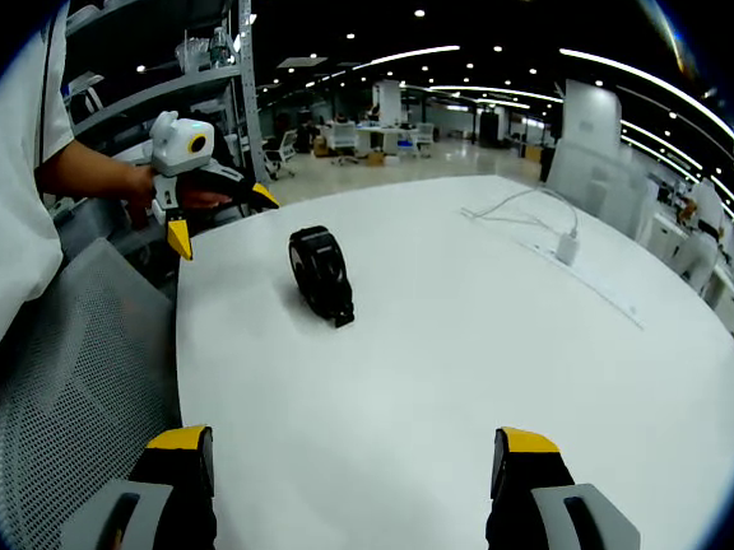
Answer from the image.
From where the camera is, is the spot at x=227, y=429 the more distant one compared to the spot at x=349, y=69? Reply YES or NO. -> NO
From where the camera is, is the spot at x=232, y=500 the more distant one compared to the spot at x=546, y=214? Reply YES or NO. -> NO
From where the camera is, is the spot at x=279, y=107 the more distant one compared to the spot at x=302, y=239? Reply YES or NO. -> YES
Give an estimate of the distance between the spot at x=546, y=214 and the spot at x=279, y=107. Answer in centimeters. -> 577.8 cm
